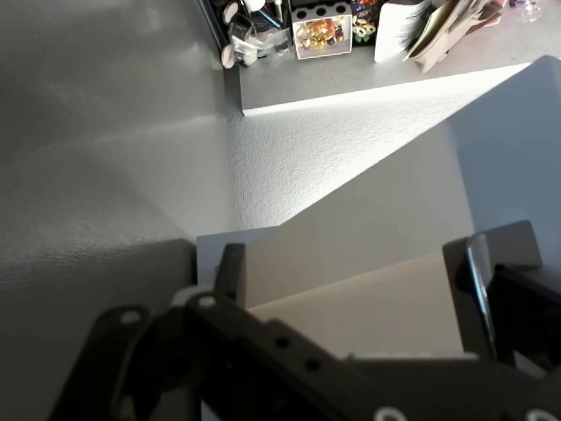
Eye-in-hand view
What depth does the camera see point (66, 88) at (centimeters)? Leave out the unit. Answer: 29.7
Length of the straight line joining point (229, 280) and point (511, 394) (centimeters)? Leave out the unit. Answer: 7.7
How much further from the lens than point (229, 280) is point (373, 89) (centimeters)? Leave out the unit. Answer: 71.3
